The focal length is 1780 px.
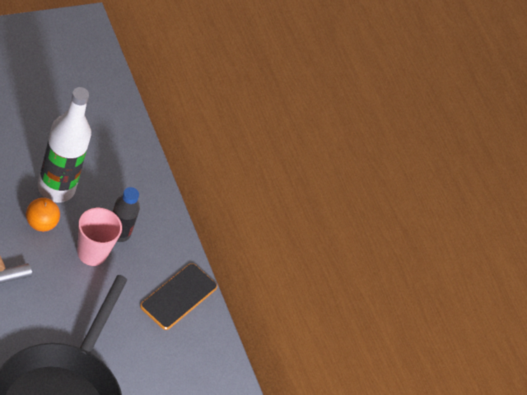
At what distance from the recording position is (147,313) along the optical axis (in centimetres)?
339.6

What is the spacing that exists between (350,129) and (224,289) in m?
0.68

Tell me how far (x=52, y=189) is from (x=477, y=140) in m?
1.91

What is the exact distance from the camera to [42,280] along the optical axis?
133.43 inches

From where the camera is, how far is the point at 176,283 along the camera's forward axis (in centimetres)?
344.9

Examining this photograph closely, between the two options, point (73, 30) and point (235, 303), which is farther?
point (235, 303)

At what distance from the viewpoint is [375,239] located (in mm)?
4787

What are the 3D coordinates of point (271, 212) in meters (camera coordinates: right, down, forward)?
(0.021, 0.041, 4.754)

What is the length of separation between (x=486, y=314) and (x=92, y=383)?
1.71 m

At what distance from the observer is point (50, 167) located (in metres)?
3.42

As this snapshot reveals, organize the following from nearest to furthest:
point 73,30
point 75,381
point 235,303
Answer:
point 75,381
point 73,30
point 235,303

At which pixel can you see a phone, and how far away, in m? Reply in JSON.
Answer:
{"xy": [179, 296], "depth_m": 3.433}

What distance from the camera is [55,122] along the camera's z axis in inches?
132.33

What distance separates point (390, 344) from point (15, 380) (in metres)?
1.57

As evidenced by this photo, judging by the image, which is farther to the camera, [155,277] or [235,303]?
[235,303]

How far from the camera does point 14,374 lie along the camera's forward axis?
3.24m

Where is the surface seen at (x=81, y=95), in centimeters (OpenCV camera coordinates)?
(-33.5, -18.9, 328.2)

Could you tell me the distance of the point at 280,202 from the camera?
4.78 metres
